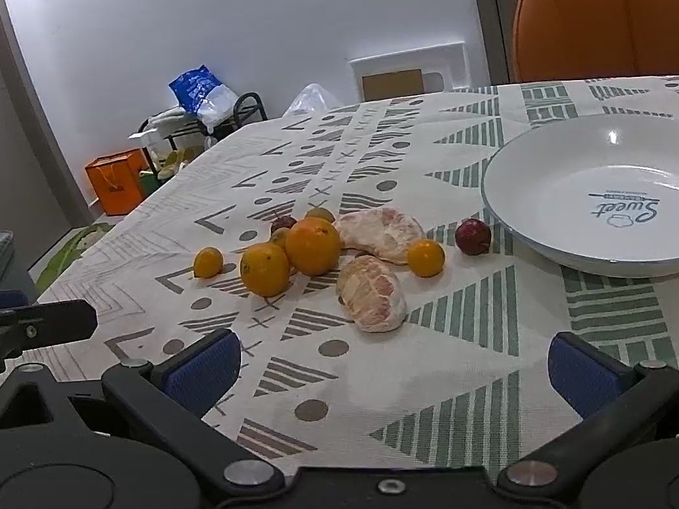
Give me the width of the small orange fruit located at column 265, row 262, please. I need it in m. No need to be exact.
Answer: 0.04 m
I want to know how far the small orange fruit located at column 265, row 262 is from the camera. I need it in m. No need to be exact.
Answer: 0.33 m
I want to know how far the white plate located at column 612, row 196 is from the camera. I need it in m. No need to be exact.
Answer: 0.35 m
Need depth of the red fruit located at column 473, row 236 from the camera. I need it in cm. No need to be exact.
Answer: 33 cm
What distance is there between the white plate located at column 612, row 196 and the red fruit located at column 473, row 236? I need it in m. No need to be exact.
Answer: 0.12 m
